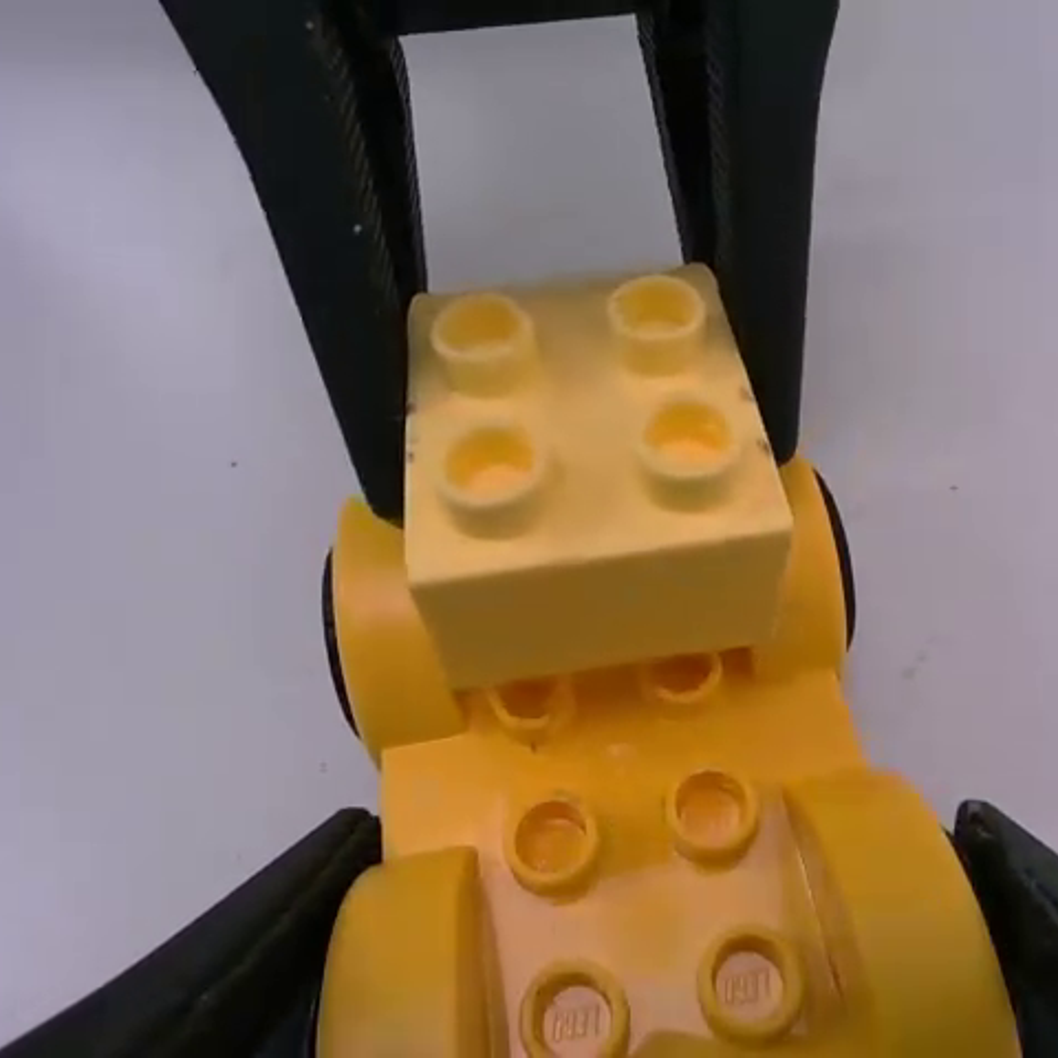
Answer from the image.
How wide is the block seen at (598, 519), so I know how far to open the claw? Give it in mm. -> 31
